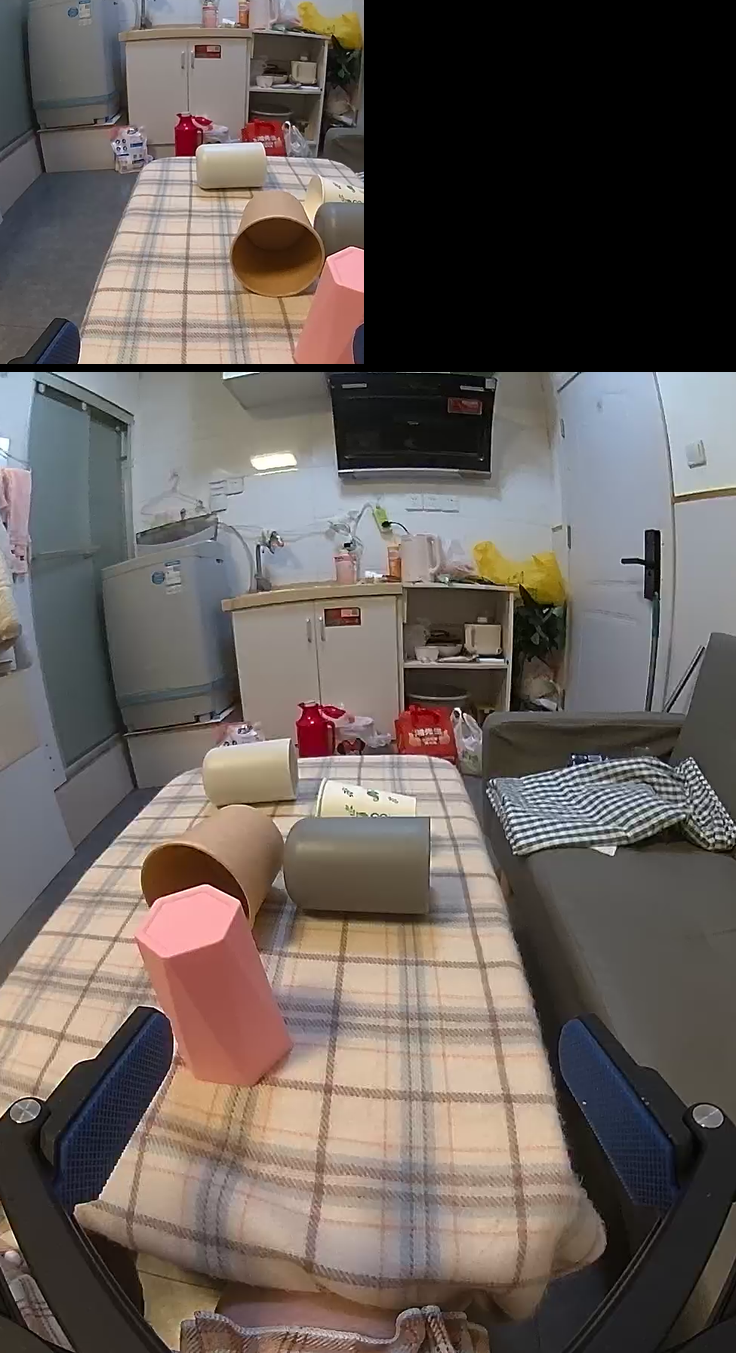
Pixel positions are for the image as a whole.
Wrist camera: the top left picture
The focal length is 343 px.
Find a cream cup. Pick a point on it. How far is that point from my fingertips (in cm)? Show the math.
Where the fingertips would meet: at (214, 315), depth ≈ 13.1 cm
Cream cup: at (231, 166), depth ≈ 50.7 cm
Forward = object depth − fingertip depth = 50.7 − 13.1 = 37.6 cm
Right of the fingertips ≈ 2.4 cm
Down from the fingertips ≈ -12.4 cm
Total distance = √(forward² + right² + down²) = √(37.6² + 2.4² + (-12.4)²) = 39.7 cm
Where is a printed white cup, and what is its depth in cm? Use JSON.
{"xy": [337, 193], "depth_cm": 40.2}
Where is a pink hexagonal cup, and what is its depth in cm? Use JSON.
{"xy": [342, 316], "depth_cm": 21.1}
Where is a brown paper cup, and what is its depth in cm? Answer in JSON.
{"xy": [275, 244], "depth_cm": 39.1}
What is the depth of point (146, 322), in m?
0.299
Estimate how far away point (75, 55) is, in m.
1.617
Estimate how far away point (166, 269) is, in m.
0.368
